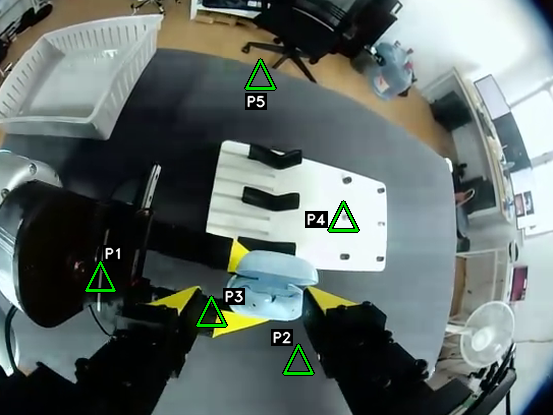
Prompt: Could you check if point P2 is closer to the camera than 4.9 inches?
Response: no

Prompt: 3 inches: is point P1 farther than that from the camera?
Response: yes

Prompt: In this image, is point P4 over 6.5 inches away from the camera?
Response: yes

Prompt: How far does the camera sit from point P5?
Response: 13.4 inches

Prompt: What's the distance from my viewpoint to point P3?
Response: 4.6 inches

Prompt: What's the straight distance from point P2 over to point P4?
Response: 9.1 inches

